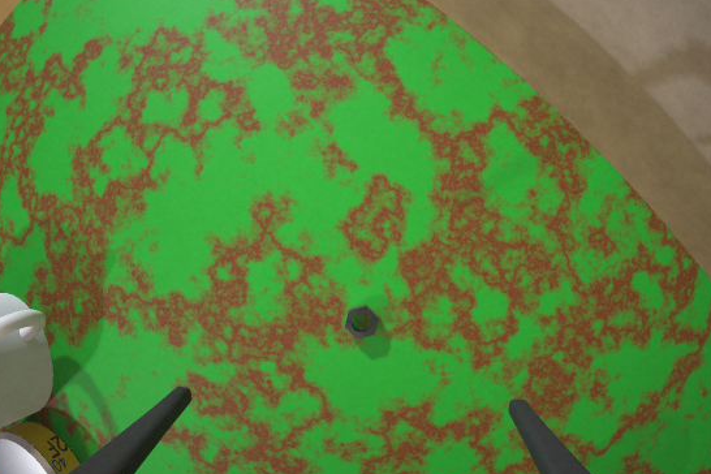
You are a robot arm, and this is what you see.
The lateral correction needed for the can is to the left.
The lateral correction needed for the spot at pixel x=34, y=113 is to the left.
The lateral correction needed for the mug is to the left.
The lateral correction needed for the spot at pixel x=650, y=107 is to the right.
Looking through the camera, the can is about 178 millimeters away.
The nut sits 95 millimeters from the gripper's fingertips.
